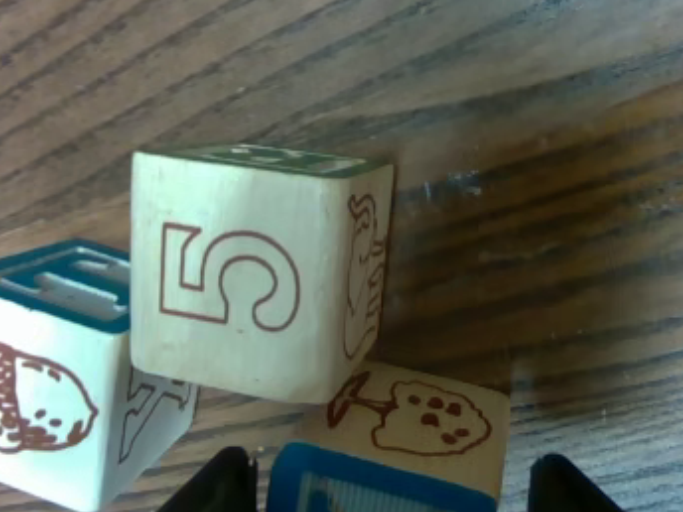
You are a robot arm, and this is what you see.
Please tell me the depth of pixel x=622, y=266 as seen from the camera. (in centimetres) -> 9.9 centimetres.
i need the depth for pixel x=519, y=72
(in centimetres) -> 9.7 centimetres.
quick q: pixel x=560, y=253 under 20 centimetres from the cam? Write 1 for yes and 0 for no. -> 1
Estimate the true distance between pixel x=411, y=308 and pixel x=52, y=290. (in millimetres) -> 57 millimetres.
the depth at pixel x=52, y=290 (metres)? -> 0.103 metres.
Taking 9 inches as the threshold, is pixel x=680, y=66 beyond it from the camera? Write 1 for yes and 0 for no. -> 0
